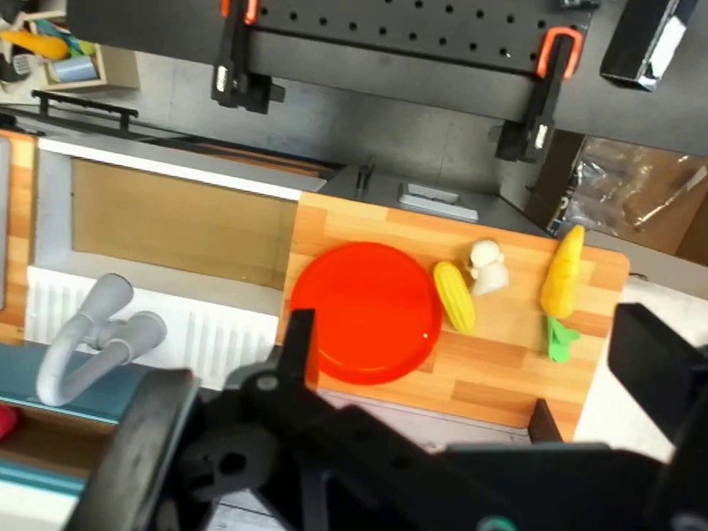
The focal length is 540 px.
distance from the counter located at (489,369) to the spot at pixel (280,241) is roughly 327 mm
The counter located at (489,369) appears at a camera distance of 663 mm.
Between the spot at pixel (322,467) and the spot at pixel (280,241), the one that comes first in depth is the spot at pixel (322,467).
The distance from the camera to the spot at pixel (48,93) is 1179 mm.
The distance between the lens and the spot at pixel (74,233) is 795 mm.
